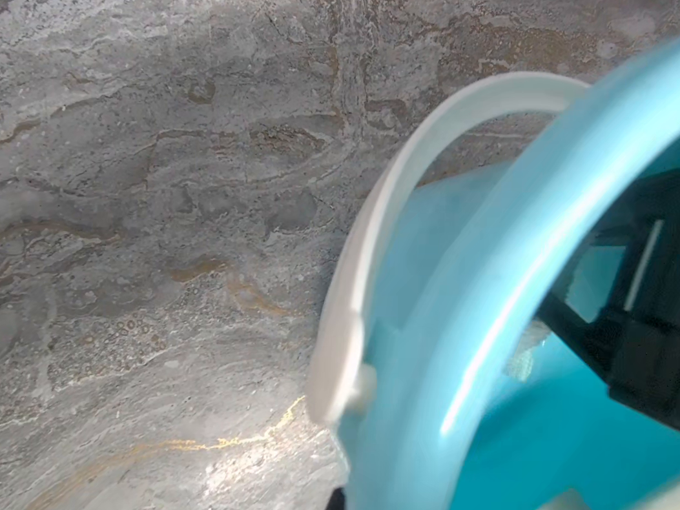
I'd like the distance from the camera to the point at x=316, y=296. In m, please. 0.238
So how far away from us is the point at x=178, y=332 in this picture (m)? 0.229
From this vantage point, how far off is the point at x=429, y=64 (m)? 0.247
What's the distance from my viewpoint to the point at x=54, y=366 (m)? 0.224
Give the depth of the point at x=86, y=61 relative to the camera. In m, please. 0.219
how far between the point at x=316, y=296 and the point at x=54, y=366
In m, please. 0.127
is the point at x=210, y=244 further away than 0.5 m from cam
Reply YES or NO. NO
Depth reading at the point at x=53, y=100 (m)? 0.218
